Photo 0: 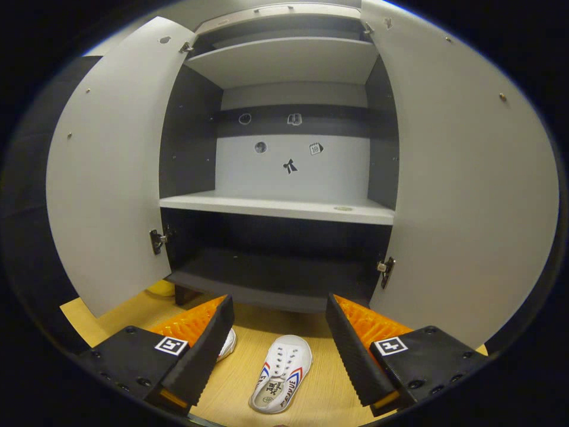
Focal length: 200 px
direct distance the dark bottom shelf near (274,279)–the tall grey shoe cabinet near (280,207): 20 cm
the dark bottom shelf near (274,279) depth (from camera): 39 cm
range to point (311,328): 36 cm
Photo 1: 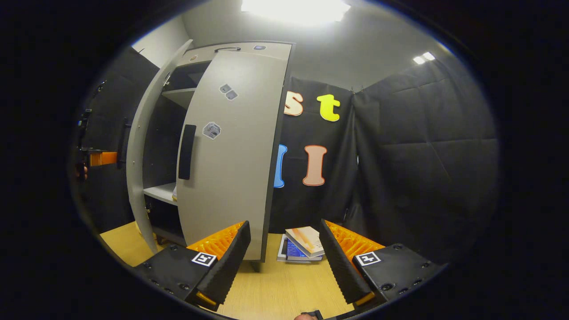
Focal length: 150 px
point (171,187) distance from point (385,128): 121 cm
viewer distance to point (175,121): 50 cm
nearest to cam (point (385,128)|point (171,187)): Point (171,187)
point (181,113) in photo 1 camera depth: 53 cm
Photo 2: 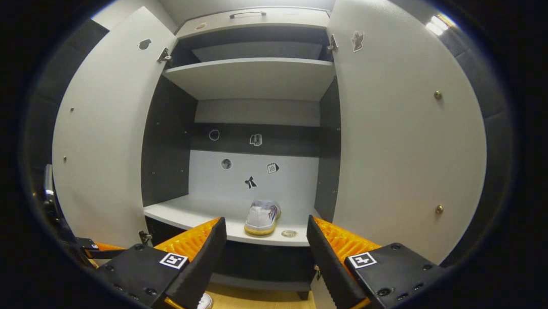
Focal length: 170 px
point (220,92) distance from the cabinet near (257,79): 16 cm
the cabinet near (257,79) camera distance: 43 cm
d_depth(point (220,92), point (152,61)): 24 cm
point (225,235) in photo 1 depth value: 11 cm
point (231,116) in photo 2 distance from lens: 58 cm
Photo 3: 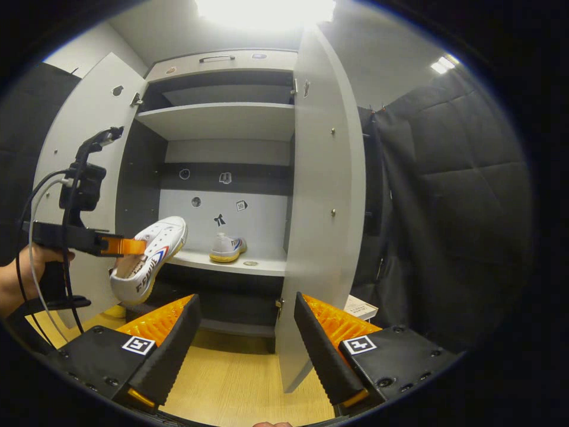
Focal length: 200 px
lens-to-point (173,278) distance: 59 cm
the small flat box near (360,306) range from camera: 66 cm
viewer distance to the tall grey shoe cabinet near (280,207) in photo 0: 30 cm
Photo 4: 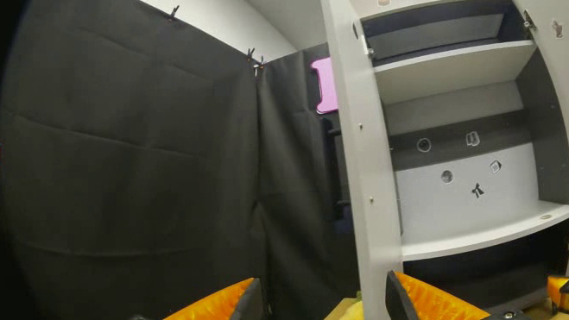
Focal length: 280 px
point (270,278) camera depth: 105 cm
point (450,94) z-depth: 65 cm
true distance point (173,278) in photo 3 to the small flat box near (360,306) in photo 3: 77 cm
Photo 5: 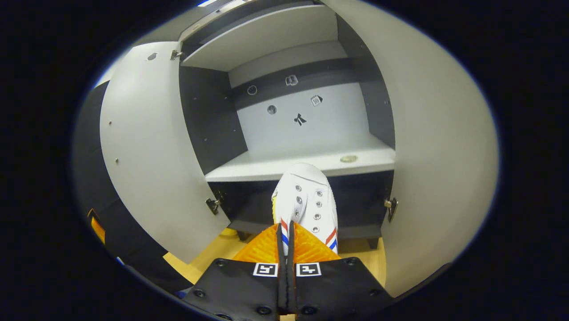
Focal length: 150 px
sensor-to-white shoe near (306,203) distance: 16 cm
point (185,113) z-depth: 31 cm
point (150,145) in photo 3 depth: 49 cm
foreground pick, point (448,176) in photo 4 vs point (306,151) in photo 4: Point (448,176) in photo 4
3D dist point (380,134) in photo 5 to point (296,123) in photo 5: 30 cm
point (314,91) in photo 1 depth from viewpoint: 98 cm
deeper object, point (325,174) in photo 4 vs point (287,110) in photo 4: Point (287,110) in photo 4
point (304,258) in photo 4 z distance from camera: 97 cm
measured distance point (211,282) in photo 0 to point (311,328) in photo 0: 26 cm
